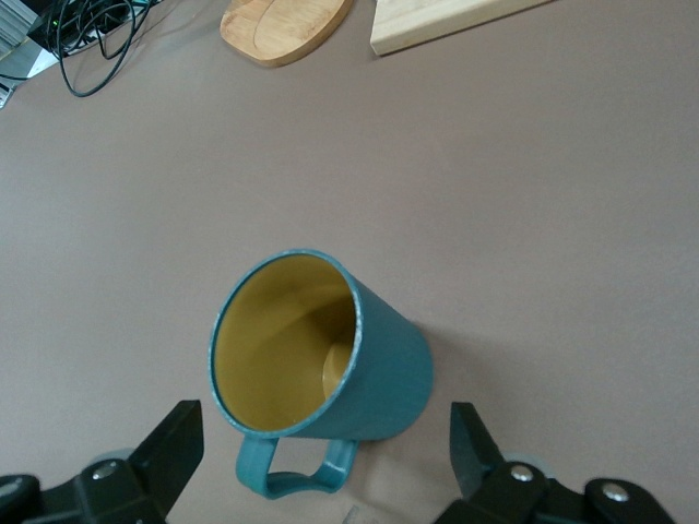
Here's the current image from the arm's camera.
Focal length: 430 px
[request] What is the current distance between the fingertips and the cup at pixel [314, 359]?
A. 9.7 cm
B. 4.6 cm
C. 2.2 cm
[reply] A
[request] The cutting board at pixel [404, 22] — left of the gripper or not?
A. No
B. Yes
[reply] A
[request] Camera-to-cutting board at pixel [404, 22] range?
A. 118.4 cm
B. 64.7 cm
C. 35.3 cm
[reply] C
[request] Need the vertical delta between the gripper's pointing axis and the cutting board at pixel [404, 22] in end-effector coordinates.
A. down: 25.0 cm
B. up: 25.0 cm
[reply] B
